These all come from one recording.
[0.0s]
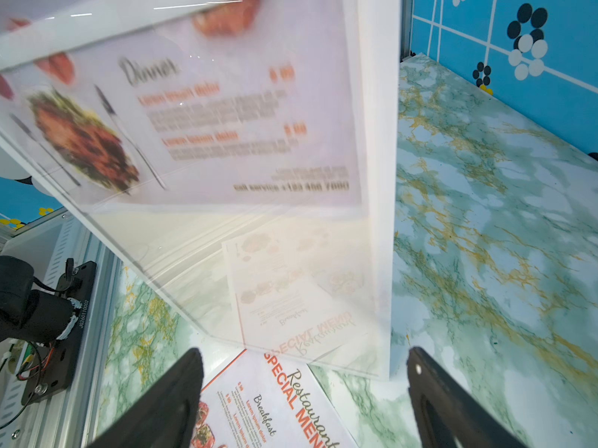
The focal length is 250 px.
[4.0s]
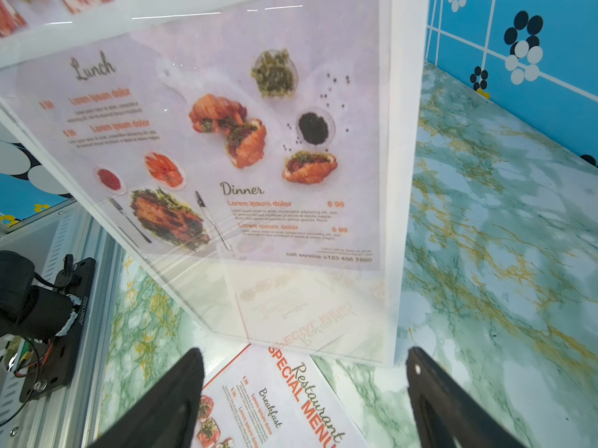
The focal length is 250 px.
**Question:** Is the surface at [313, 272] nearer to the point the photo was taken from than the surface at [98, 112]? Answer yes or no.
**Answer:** no

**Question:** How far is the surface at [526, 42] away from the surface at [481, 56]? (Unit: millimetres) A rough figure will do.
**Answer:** 75 millimetres

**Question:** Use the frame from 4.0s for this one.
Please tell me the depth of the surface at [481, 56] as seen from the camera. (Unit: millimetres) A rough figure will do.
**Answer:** 410 millimetres

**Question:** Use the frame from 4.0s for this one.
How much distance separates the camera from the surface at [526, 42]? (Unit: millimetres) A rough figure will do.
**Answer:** 341 millimetres

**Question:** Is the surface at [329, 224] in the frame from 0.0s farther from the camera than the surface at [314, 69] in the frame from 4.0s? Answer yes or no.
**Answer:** yes

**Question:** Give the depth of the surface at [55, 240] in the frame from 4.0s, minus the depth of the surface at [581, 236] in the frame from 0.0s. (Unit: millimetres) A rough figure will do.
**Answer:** 247 millimetres

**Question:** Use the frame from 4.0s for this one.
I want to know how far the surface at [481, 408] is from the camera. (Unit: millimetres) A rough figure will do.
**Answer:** 68 millimetres

